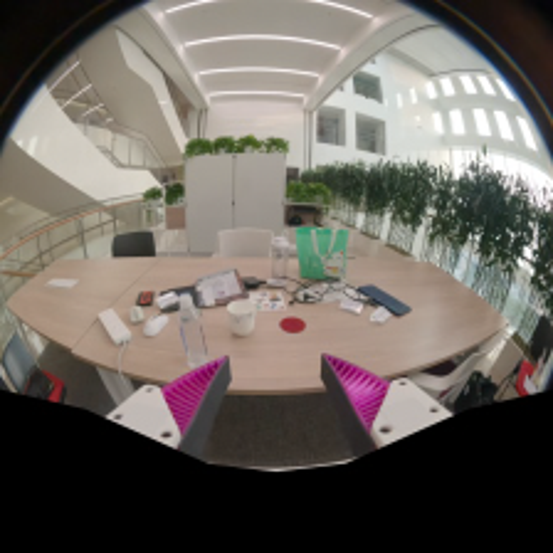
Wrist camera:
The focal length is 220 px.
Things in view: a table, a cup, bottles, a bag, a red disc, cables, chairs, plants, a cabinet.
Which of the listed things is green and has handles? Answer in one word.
Bag
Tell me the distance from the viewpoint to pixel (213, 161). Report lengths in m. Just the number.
2.80
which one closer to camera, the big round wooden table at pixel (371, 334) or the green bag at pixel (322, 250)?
big round wooden table
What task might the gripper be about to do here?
Possibly placing the cup on the round coaster
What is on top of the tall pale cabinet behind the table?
Leafy green plants are on top of the cabinet.
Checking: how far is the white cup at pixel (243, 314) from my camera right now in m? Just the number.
0.62
